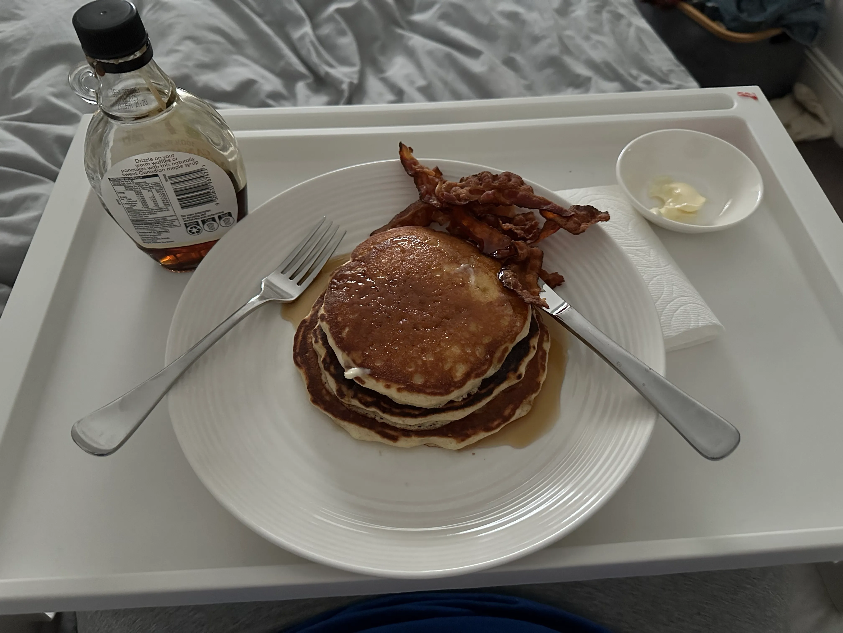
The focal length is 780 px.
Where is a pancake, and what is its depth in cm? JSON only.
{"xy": [419, 437], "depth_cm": 42.2}
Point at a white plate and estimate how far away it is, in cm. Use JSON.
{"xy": [383, 480], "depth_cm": 41.0}
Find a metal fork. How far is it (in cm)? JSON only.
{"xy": [151, 391], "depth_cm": 40.5}
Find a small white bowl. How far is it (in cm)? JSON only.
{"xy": [695, 170], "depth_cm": 56.3}
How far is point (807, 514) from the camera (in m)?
0.42
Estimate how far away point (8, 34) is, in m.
0.73
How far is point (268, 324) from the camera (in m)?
0.46
